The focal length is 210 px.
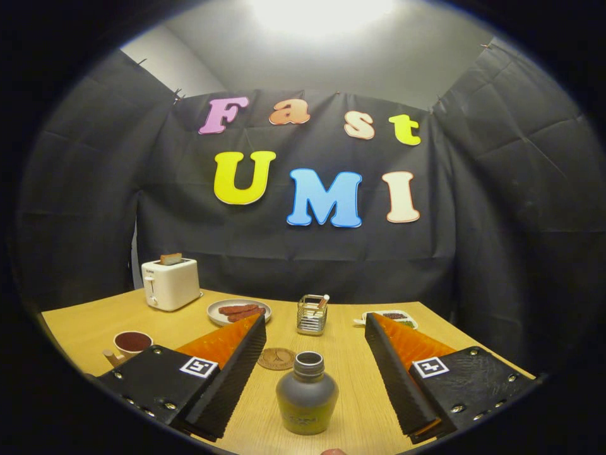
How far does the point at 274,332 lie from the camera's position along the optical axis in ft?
1.527

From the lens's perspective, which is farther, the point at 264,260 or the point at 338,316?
the point at 264,260

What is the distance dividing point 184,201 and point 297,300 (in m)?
0.838

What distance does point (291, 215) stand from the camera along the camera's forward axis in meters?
0.905

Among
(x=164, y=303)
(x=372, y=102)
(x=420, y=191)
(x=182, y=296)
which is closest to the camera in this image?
(x=164, y=303)

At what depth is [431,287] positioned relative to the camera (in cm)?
69.2

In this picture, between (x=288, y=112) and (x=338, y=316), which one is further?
(x=288, y=112)

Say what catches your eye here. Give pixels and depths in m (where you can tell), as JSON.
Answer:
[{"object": "small round-bodied bottle", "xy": [307, 395]}, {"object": "round brown coaster", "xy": [276, 358], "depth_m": 0.338}, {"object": "small dish", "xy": [393, 316]}, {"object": "wire holder", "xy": [312, 314]}, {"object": "plate", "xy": [218, 320], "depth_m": 0.477}, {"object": "white toaster", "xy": [171, 283], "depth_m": 0.556}]

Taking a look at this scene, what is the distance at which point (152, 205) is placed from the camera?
1.032m

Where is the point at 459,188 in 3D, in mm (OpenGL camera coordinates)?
(658, 204, -677)

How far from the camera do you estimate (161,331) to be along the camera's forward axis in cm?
39.0

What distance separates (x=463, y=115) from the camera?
23.85 inches

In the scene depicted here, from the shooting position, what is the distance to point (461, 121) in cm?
62.8

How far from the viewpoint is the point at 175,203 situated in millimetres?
1008

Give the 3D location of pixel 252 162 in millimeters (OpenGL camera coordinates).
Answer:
(-263, 381, -984)

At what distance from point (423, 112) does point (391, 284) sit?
1.104 metres

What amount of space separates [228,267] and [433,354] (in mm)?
961

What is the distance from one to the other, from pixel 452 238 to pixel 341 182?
22.00 inches
